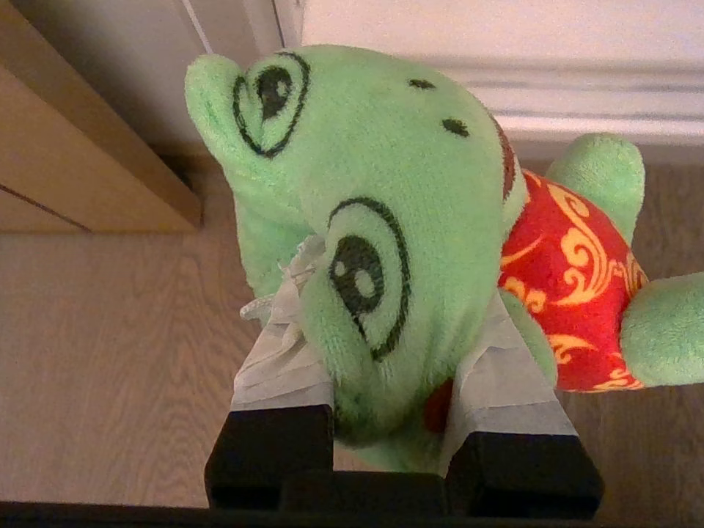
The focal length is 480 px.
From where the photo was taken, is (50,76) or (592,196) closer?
(592,196)

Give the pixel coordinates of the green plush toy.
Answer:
(394, 219)

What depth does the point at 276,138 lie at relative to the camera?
0.371ft

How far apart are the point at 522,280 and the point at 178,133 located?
0.55 meters

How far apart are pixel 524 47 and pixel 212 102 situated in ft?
2.04

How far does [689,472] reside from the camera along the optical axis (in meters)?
0.59

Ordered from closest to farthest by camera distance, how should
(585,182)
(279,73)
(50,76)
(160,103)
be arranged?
(279,73), (585,182), (50,76), (160,103)

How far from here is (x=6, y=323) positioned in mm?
640

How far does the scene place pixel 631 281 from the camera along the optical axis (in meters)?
0.15

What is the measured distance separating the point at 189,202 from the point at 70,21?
24.1 centimetres

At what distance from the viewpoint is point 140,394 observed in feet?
2.02

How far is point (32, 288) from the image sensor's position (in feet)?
2.12

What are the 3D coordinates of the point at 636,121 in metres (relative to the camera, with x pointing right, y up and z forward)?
(0.360, 0.181, 0.615)

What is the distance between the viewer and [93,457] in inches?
23.83

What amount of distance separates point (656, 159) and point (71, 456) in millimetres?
882

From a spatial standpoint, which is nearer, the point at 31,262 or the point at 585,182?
the point at 585,182

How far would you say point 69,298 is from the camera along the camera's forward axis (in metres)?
0.64

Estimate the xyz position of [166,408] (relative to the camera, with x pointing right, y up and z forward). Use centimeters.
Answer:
(-24.4, -19.0, 61.2)
